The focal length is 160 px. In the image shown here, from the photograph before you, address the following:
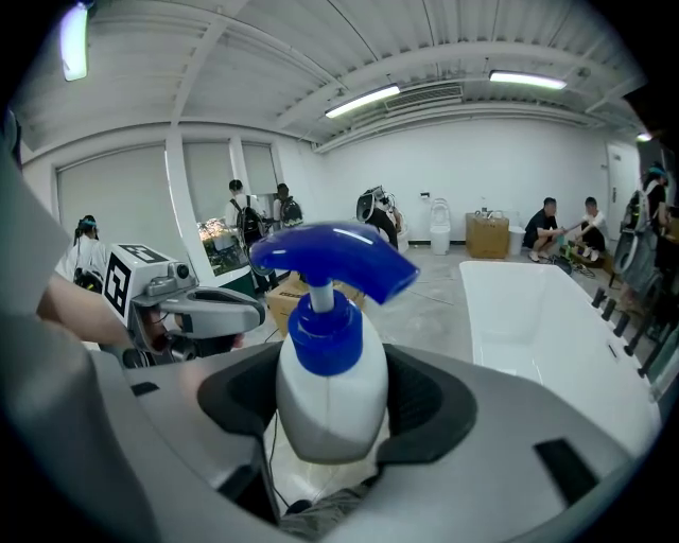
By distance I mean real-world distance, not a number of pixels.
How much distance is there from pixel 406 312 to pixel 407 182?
2.843 metres

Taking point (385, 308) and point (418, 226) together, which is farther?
point (418, 226)

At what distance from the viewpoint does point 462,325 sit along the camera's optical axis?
1.126 meters

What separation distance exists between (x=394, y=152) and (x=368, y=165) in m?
0.648

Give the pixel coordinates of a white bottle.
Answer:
(331, 392)

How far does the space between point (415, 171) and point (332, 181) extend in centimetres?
203.1

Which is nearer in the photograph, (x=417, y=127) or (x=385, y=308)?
(x=385, y=308)

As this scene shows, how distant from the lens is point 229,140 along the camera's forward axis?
6.427 feet

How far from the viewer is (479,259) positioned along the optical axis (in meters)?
2.134

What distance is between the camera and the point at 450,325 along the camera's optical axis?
1.174m

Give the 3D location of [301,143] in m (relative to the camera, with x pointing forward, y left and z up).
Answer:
(3.123, 0.817, 2.831)

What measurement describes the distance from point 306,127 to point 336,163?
118.8cm

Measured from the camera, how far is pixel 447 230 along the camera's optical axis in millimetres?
2483

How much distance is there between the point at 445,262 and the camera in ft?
7.560

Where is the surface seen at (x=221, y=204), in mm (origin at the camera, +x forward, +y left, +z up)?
(2096, 1808, 979)

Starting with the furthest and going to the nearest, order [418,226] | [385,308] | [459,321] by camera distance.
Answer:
[418,226] > [385,308] > [459,321]

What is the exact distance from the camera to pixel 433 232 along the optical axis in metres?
2.548

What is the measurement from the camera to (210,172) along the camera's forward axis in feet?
6.145
